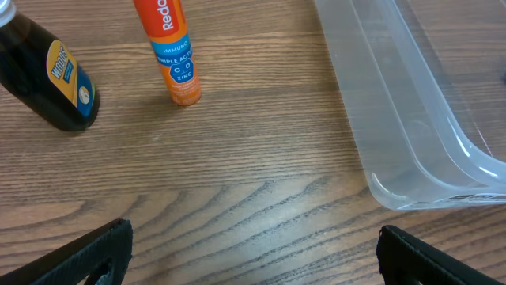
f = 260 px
> How far are the pincers' tips from the bottle at 44,78? Use a full sentence.
Measured at the fingertips, my distance to the bottle at 44,78 is 16.9cm.
> Is the container at 428,165 on the left or right of the gripper as seen in the photo? Use a full sentence.
With respect to the fingers, the container at 428,165 is located on the right.
> Robot self-check: advance 2cm in gripper direction; still short of the container at 428,165?
yep
